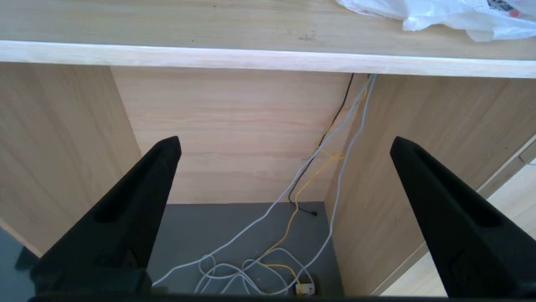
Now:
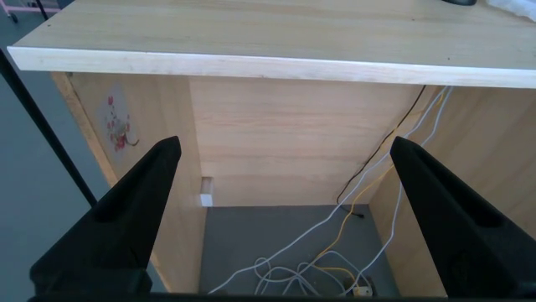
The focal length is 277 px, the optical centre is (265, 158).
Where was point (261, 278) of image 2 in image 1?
[204, 274]
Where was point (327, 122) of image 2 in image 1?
[260, 118]
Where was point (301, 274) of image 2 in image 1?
[245, 271]
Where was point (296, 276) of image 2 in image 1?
[240, 273]
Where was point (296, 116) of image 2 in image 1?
[228, 111]
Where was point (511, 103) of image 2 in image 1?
[414, 95]
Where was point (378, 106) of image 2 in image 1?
[310, 102]
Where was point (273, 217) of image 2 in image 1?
[224, 214]
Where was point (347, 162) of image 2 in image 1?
[292, 158]
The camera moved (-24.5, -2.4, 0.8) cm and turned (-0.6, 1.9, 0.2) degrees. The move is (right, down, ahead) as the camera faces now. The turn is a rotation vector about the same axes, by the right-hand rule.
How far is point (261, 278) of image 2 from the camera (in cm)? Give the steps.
Same point in image 1: (204, 274)
Lens distortion: small
With the camera's turn undone = (204, 274) rotated by (0.6, -1.9, -0.2) degrees = (195, 272)
Disparity in x = 195 - 261 = -66 px
Pixels from centre = 195 - 265 = -70 px
Depth = (focal length * move right - pixels from centre * move ahead) / disparity = (277 * (-24.5) - (-70) * 0.8) / (-66) = (-6786.5 - (-56)) / (-66) = -6730.5 / (-66) = 102.0 cm
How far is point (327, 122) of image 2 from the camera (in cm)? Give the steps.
Same point in image 1: (260, 118)
Lens distortion: small
With the camera's turn undone = (260, 118) rotated by (0.6, -1.9, -0.2) degrees = (251, 115)
Disparity in x = 251 - 327 = -76 px
Pixels from centre = 251 - 265 = -14 px
Depth = (focal length * move right - pixels from centre * move ahead) / disparity = (277 * (-24.5) - (-14) * 0.8) / (-76) = (-6786.5 - (-11.2)) / (-76) = -6775.3 / (-76) = 89.1 cm
